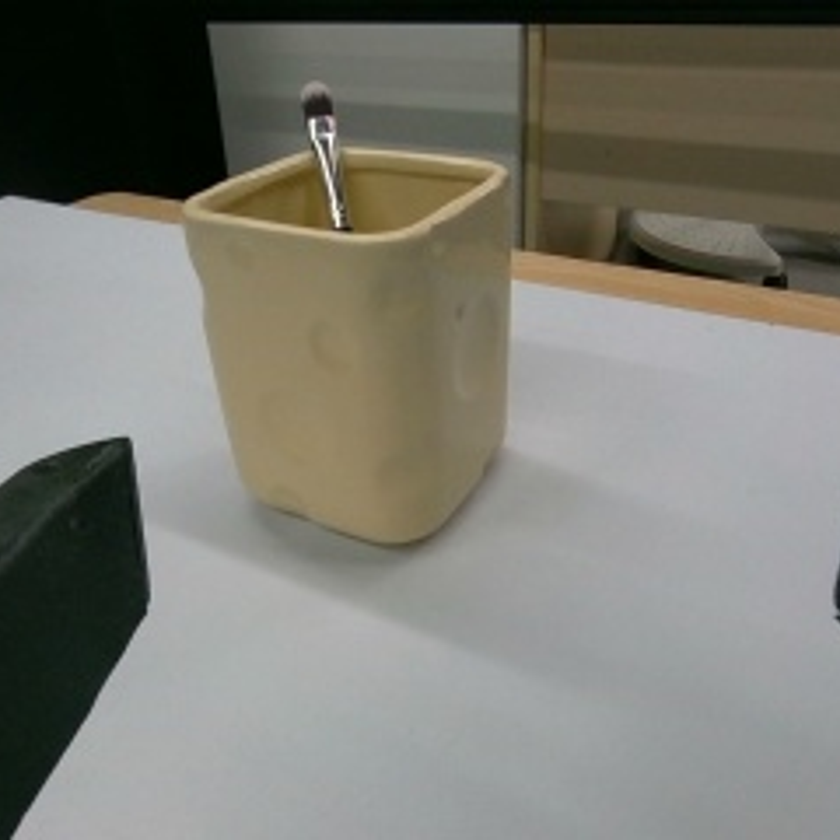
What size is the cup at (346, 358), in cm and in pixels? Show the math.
True size ~ 13.1 cm
Edge pixels: (346, 152), (346, 530)
Size in pixels = 530 - 152 = 378 px
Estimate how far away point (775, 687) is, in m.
0.199
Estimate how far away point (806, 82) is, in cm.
120.1
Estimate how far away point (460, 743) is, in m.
0.190
